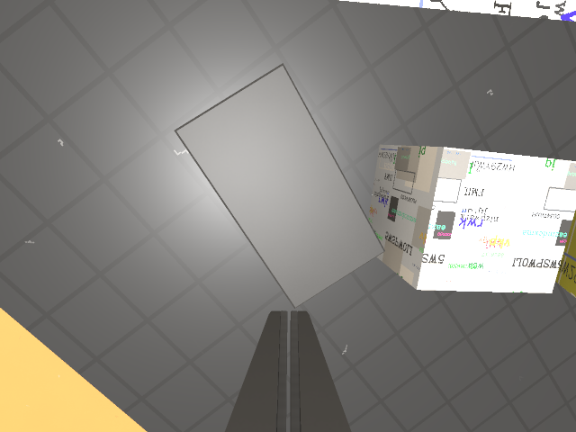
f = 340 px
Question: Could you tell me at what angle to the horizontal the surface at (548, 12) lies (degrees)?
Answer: 0

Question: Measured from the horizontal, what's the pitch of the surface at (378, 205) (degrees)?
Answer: 90

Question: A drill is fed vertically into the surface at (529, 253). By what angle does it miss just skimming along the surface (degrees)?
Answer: 90

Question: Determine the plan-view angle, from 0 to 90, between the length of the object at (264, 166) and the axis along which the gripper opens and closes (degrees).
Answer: 59

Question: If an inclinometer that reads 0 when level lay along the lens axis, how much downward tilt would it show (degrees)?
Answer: 74

